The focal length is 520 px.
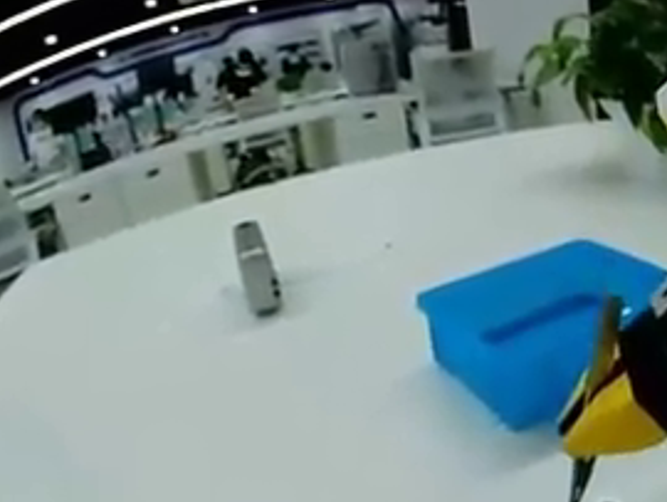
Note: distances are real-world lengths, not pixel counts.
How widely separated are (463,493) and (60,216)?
2.682 m

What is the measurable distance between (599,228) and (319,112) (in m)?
2.373

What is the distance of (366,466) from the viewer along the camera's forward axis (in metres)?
0.291

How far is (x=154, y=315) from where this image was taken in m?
0.586

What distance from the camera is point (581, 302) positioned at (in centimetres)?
40.4

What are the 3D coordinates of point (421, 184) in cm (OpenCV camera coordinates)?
(14.6, -11.4, 87.1)

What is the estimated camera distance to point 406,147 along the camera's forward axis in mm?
2806

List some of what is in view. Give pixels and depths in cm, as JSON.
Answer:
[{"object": "tweezers", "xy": [581, 483], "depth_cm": 20.5}]

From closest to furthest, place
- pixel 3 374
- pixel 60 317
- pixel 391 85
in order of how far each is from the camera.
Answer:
pixel 3 374 < pixel 60 317 < pixel 391 85

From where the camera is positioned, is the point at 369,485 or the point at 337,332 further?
the point at 337,332

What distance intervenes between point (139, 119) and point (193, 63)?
0.769m

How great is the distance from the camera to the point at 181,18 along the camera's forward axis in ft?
15.588

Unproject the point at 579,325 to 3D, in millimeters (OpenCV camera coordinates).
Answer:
(192, 55, 373)

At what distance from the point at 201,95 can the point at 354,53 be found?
2.201m

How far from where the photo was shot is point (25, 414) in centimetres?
43.6

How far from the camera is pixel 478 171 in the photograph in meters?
0.894

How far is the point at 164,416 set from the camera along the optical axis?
386 mm

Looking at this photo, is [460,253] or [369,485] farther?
[460,253]
